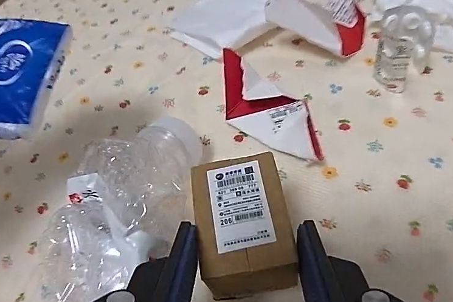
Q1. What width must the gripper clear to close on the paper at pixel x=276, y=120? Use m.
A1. 0.030 m

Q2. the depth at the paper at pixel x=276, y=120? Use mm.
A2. About 201 mm.

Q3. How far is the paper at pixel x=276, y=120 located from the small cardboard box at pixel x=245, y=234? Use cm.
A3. I get 9.5 cm.

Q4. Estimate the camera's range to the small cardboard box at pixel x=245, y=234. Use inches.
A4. Looks like 4.6 in.

